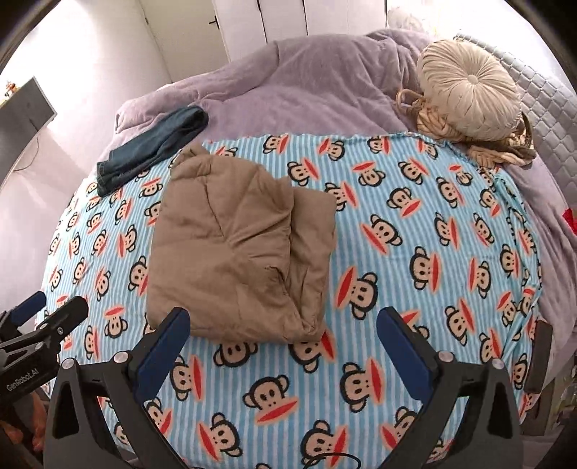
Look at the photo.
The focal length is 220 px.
**Give me the range from the camera to the folded tan jacket @ (238, 258).**
10.7 inches

**What distance is the surface at (271, 264) from the camera at?**
10.6 inches

**What's the camera depth reading for the surface at (461, 241)?**
13.8 inches

**From where this photo was taken, how far away is the surface at (461, 255)?**
13.2 inches

**What distance is the surface at (271, 149) from the camera at?**
20.7 inches

**The surface at (312, 314) is how far from the camera?**
10.3 inches

**Please determine how far apart the folded tan jacket @ (238, 258) and the surface at (335, 296) are.**
6.6 inches

